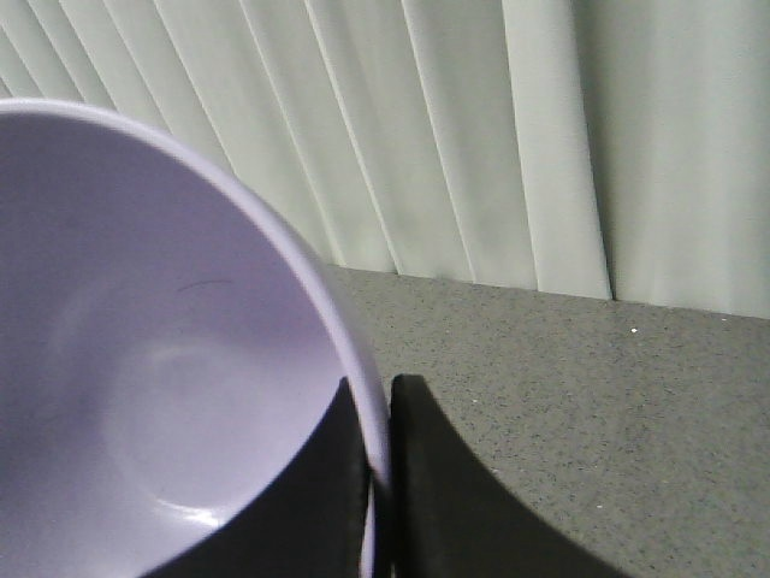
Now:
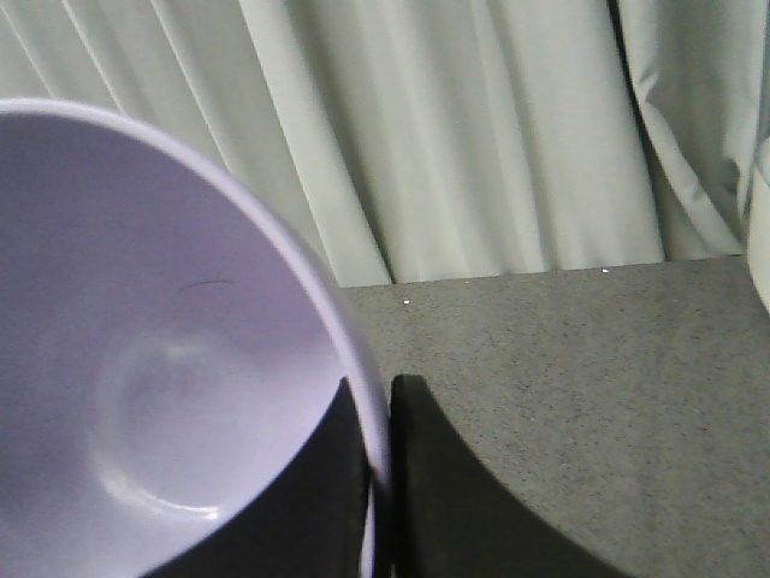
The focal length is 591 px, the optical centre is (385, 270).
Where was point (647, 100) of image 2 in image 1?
out of view
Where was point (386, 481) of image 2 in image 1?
on the gripper
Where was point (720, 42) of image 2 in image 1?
out of view
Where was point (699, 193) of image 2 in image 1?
out of view
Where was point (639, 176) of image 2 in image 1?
out of view
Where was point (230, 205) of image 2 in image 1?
moved
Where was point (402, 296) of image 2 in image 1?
[627, 321]
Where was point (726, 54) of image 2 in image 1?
out of view
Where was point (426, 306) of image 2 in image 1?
[663, 343]
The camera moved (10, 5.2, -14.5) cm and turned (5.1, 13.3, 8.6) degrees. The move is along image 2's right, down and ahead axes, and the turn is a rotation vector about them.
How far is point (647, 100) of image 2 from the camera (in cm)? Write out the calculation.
Match in image 1: out of view, so can't triangulate
Depth by eye ≈ 63.9 cm
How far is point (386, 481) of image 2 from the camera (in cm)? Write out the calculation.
Match in image 1: it moves with the camera, so can't triangulate
Depth by eye ≈ 9.4 cm
